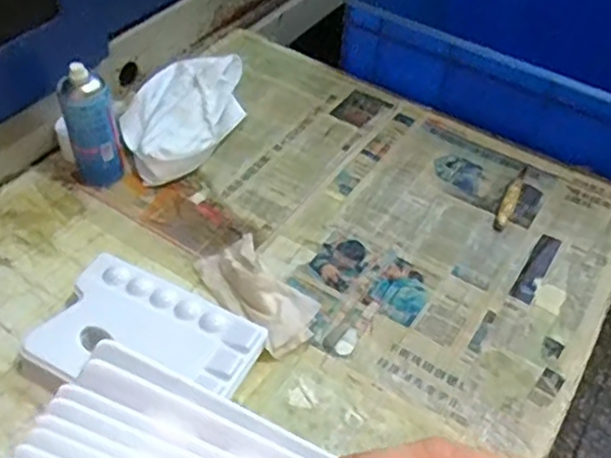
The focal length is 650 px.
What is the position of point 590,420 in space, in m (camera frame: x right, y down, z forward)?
(0.624, 0.419, 1.423)

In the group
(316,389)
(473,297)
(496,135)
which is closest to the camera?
(316,389)

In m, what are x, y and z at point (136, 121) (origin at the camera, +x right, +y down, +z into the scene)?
(-0.264, -0.168, 1.019)

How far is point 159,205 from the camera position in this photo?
0.918 metres

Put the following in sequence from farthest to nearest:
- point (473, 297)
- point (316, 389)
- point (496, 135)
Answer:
point (496, 135)
point (473, 297)
point (316, 389)

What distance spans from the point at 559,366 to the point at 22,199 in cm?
73.7

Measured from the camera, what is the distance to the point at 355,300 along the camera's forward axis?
0.826 meters

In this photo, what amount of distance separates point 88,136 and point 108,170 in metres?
0.060

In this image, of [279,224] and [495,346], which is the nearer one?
[495,346]

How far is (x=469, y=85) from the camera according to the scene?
103.9 centimetres

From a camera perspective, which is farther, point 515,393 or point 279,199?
point 279,199

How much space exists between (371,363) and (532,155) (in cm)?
47.7

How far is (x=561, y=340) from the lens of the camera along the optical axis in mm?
802

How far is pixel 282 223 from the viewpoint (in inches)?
36.04

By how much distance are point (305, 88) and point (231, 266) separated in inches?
16.97

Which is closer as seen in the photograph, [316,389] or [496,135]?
[316,389]

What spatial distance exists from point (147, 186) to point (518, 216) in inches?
21.11

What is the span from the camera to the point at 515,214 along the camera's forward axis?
932mm

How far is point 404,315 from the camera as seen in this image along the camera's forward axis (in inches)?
32.14

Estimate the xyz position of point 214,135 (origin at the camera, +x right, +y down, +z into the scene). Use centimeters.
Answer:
(-14.1, -14.5, 101.2)

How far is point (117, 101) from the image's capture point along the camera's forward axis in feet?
3.418

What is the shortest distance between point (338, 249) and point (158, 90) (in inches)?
16.87

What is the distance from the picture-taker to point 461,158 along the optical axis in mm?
1028
